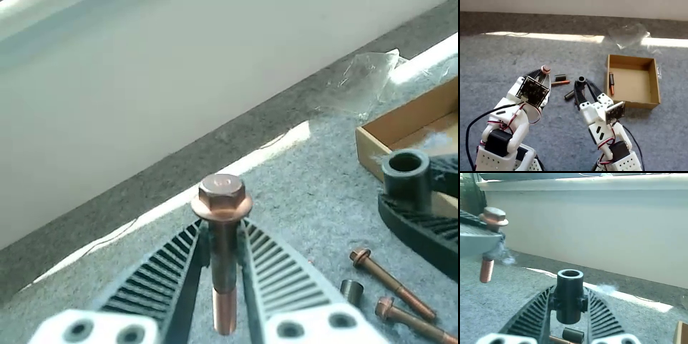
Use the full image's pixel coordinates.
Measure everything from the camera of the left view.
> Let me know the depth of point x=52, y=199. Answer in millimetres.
495 millimetres
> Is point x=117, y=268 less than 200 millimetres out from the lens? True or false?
false
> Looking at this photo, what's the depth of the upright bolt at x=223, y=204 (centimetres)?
10.0 centimetres
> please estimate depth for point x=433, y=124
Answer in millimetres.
379 millimetres
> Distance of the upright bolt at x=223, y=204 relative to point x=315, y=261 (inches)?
9.5 inches
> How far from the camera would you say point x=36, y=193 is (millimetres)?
481 millimetres
